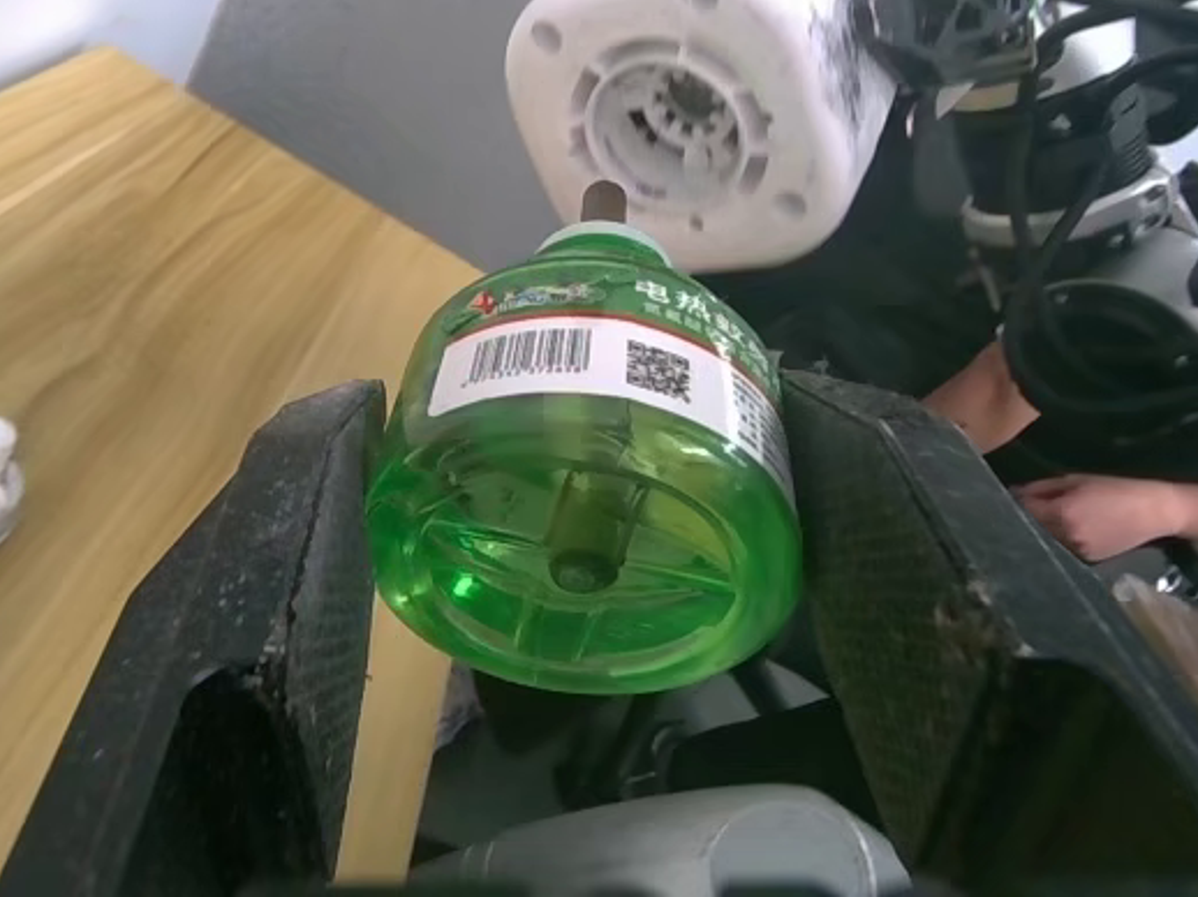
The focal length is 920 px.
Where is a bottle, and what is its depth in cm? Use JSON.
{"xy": [581, 488], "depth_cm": 8.1}
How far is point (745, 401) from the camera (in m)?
0.085
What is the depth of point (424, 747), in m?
0.340
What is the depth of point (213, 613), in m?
0.063
